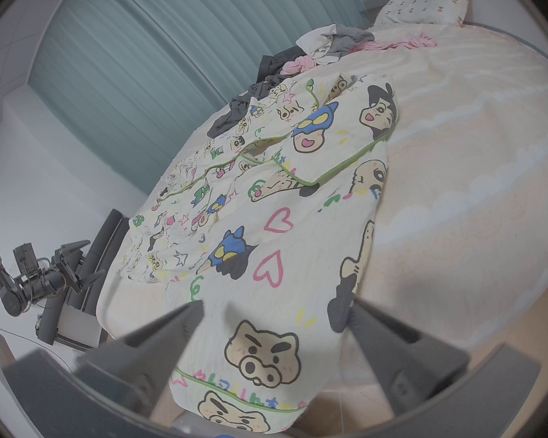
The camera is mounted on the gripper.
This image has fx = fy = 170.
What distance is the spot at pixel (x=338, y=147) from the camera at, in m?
About 0.116 metres
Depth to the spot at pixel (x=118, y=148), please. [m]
About 1.404 metres
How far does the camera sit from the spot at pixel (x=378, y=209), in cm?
About 9.2 centimetres
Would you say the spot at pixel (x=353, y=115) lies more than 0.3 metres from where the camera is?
No
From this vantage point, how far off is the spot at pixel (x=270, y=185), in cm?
About 14.5 centimetres
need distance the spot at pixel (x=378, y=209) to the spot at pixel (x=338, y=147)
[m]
About 0.056 metres
